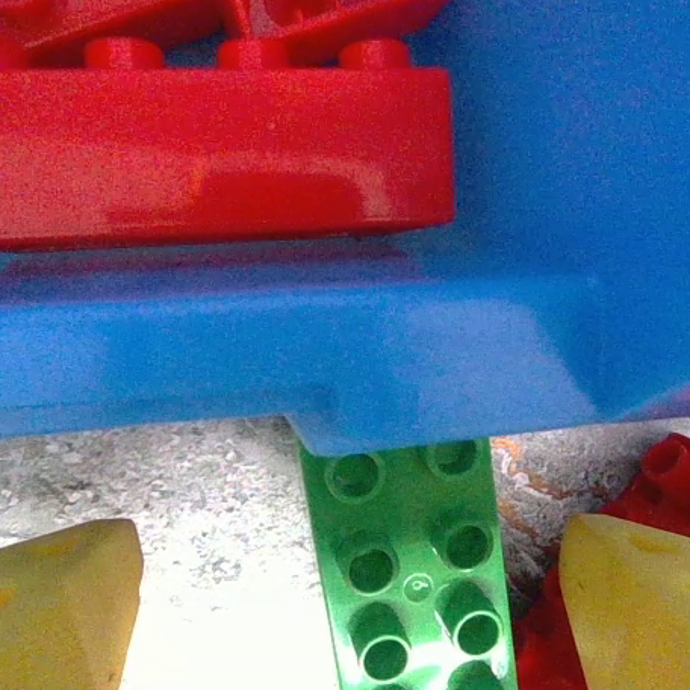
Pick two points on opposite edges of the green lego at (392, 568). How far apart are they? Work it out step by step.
Actual size: about 3.1 cm
Endpoints: (322, 577), (503, 555)
Size in the image = sqrt((503 - 322)^2 + (577 - 555)^2) = 182 px
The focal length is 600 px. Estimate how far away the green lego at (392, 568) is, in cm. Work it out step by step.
Distance from the camera = focal length * actual size / size in the image = 600 * 3.1 / 182 = 10.2 cm
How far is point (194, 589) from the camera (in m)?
0.113
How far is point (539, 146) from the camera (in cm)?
6.7
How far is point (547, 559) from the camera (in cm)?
12.5
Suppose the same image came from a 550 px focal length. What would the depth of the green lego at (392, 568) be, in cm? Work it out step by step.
Distance from the camera = focal length * actual size / size in the image = 550 * 3.1 / 182 = 9.4 cm
